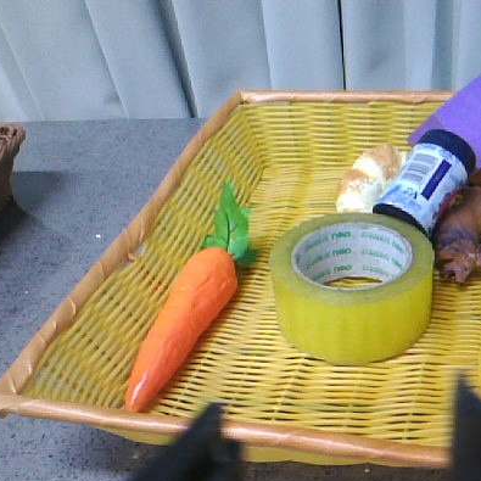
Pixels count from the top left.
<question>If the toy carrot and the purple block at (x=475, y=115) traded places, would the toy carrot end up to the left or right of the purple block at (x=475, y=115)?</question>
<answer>right</answer>
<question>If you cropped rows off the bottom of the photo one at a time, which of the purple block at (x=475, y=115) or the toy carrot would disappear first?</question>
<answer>the toy carrot</answer>
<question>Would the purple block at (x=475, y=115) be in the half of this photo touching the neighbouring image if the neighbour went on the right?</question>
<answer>yes</answer>
